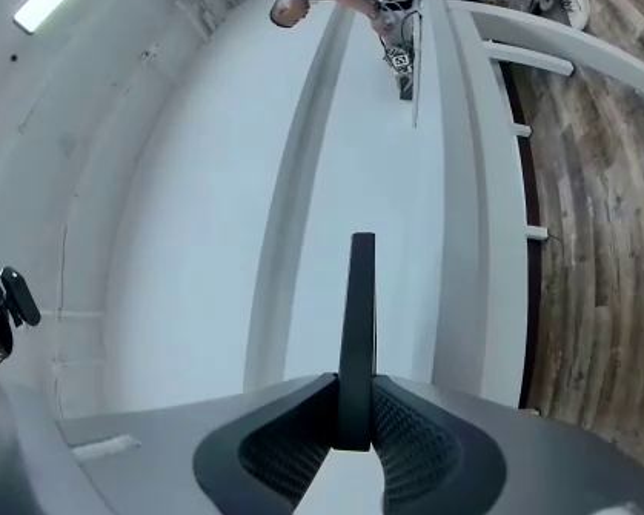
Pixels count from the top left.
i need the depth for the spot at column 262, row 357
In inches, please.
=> 48.1 inches
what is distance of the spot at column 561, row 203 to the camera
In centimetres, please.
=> 71.0 centimetres
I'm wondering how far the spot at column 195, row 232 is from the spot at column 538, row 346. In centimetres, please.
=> 203.1 centimetres
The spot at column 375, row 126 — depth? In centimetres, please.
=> 122.8 centimetres
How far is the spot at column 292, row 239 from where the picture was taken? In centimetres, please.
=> 127.7 centimetres
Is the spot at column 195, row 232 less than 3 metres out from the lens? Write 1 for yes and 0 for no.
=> 1
